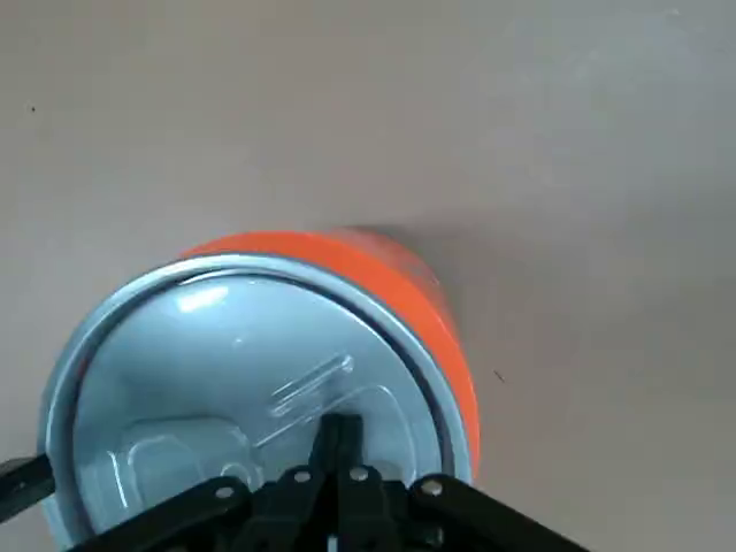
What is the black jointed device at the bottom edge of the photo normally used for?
Gripping and holding objects

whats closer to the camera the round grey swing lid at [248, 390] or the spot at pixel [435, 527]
The spot at pixel [435, 527]

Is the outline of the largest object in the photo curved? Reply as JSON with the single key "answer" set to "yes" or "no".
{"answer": "yes"}

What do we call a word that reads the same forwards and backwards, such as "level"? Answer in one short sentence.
It is called a palindrome.

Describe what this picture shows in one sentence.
A black gripper reaches over an orange round container with a shiny grey top shaped like a drink can's, standing on a plain pale surface.

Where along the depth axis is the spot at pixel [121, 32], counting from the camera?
Around 36 centimeters

